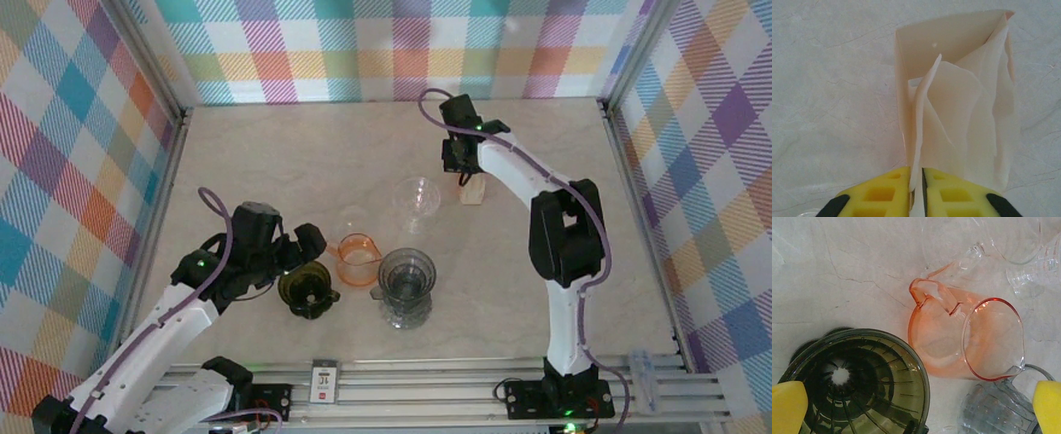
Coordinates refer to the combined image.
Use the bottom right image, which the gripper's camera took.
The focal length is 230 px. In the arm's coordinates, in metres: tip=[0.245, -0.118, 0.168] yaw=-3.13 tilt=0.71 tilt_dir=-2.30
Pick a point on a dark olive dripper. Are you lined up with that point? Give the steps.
Dark olive dripper: pixel (860, 390)
Where the gripper would land if lowered vertically: (850, 355)
Gap right in the picture ~ 0.014 m
Gap up in the picture ~ -0.037 m
Picture right, in the arm's axes = (cos(yaw), sin(yaw)) = (cos(-3.13), sin(-3.13)) = (-1.000, -0.012)
Picture up, in the arm's axes = (-sin(yaw), cos(yaw)) = (0.012, -1.000)
Move = gap right * picture right + gap up * picture up = 0.014 * (-1.000, -0.012) + (-0.037) * (0.012, -1.000) = (-0.014, 0.037) m
Goal = tip + move = (0.245, -0.118) + (-0.014, 0.037) = (0.231, -0.081) m
Distance to move = sqrt((-0.014)**2 + 0.037**2) = 0.040 m
Lined up (within 0.02 m)? 0.040 >= 0.02, so no
